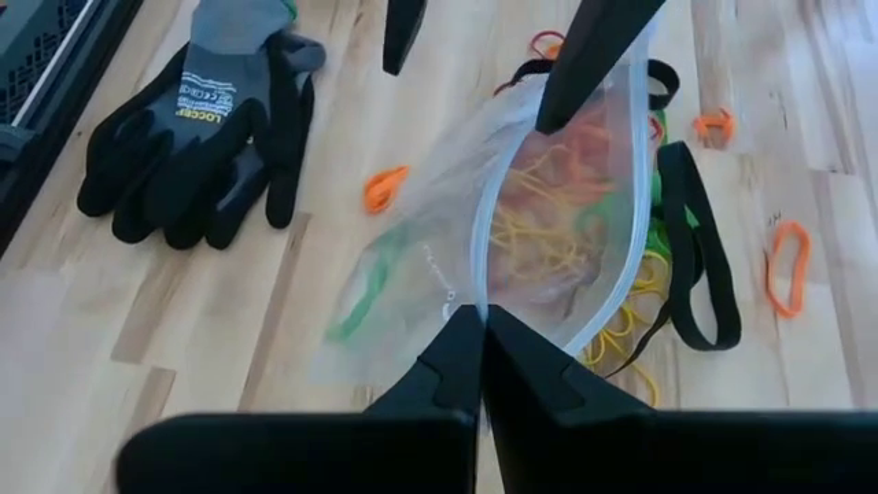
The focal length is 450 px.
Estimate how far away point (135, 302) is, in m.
0.291
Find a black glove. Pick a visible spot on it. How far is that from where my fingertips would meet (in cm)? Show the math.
Where the fingertips would meet: at (483, 328), depth ≈ 11.0 cm
Black glove: at (192, 131), depth ≈ 32.2 cm
Forward = object depth − fingertip depth = 32.2 − 11.0 = 21.2 cm
Right of the fingertips ≈ -19.2 cm
Down from the fingertips ≈ -10.6 cm
Distance = √(forward² + right² + down²) = √(21.2² + (-19.2)² + (-10.6)²) = 30.5 cm
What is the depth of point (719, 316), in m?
0.307
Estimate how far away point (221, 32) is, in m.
0.348
